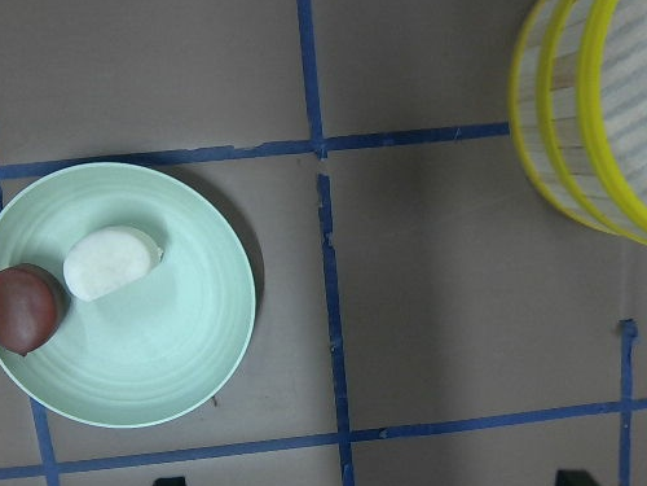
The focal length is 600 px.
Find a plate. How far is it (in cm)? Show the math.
Location: (137, 357)
Edge pixels: (115, 163), (115, 427)
Apparent size = 427 - 163 = 264 px
True size ~ 20.2 cm
Depth = focal length * true size / apparent size = 600 * 20.2 / 264 = 45.9 cm
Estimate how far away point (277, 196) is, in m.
0.456
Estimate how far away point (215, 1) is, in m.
0.424
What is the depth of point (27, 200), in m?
0.423
